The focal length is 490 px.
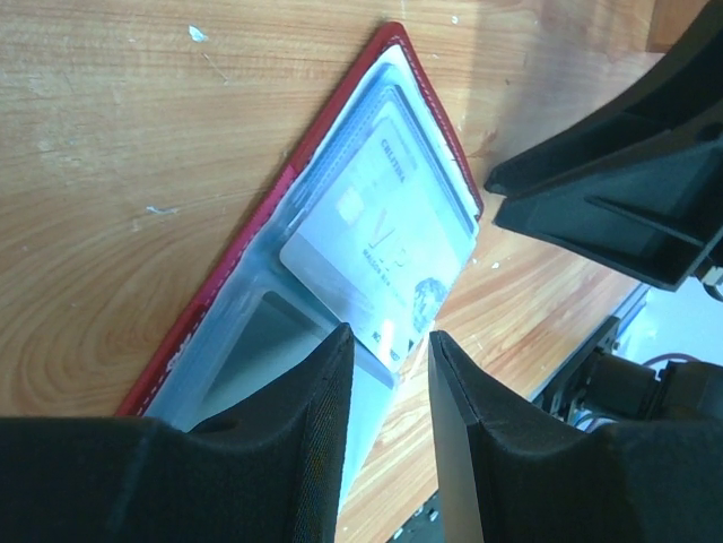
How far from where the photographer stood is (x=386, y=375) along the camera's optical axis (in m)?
0.187

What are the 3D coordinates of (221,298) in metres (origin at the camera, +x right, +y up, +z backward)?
(-0.037, -0.007, -0.131)

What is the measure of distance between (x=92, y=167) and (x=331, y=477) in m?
0.079

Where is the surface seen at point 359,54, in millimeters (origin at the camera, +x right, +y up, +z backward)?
(0, 65, -146)

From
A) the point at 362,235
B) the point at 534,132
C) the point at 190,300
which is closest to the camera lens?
the point at 190,300

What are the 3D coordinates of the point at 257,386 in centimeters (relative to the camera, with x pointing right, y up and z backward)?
(-3.0, -3.4, -14.5)

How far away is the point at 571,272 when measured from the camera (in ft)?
1.228

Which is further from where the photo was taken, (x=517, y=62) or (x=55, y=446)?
(x=517, y=62)

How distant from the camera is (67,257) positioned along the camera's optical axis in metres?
0.104

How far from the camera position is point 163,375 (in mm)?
126

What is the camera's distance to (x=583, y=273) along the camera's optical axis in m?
0.402

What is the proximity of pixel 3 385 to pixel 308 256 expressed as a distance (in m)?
0.075

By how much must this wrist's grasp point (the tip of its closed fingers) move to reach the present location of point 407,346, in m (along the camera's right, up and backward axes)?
(0.009, -0.010, -0.045)

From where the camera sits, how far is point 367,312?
0.552ft

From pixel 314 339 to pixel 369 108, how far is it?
0.239 feet

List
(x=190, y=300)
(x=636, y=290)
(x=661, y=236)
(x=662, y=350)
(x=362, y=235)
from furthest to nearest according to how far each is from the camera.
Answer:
(x=662, y=350)
(x=636, y=290)
(x=661, y=236)
(x=362, y=235)
(x=190, y=300)

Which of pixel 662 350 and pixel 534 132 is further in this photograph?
pixel 662 350

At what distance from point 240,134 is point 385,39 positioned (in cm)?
5.7

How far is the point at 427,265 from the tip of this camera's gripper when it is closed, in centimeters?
4.8

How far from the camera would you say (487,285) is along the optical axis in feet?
0.863

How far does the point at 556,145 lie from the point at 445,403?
0.158 meters

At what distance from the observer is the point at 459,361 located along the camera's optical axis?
0.109 meters

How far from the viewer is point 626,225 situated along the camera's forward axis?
0.644 ft

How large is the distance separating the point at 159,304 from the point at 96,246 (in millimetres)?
21

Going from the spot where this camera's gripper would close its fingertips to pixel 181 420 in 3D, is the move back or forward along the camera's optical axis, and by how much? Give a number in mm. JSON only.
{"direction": "back", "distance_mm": 18}

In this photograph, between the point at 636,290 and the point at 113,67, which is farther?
the point at 636,290

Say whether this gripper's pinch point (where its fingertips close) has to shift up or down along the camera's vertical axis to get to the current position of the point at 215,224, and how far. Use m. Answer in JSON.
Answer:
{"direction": "up", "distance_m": 0.032}
